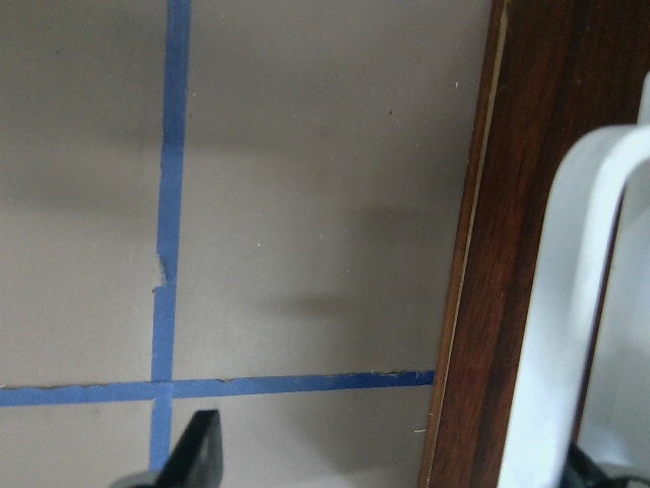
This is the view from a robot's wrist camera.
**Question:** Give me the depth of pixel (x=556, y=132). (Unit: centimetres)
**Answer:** 21.3

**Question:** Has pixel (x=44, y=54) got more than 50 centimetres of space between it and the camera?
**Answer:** no

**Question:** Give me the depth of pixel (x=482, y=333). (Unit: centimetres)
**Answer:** 25.4

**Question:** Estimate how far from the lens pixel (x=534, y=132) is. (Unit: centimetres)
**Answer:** 22.5

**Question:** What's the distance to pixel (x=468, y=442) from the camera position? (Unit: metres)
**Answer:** 0.259

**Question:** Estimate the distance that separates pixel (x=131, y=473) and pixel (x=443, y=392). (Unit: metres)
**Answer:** 0.179

